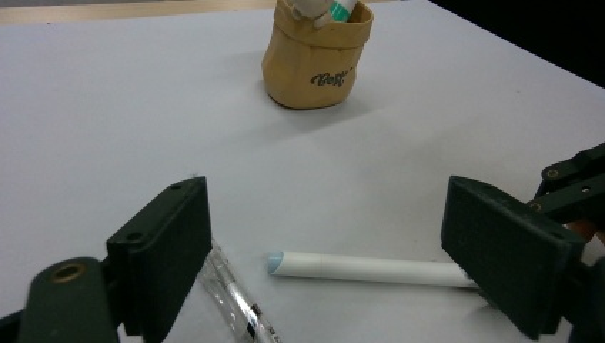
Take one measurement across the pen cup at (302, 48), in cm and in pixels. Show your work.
Real span ≈ 7.4 cm
Edges: (270, 41), (357, 62)
Span in pixels = √((357 − 270)² + (62 − 41)²) = 89 px
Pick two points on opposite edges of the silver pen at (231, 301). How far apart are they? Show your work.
Real span ≈ 1.4 cm
Edges: (222, 308), (246, 292)
Span in pixels = √((246 − 222)² + (308 − 292)²) = 29 px
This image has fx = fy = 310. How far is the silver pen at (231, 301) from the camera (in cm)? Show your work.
Depth = focal length × real span / span in pixels = 310 × 1.4 / 29 = 15.0 cm
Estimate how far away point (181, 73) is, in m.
0.282
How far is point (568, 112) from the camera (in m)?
0.368
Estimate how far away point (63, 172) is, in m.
0.186
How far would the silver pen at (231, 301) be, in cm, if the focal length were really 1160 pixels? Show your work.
Depth = focal length × real span / span in pixels = 1160 × 1.4 / 29 = 56.0 cm
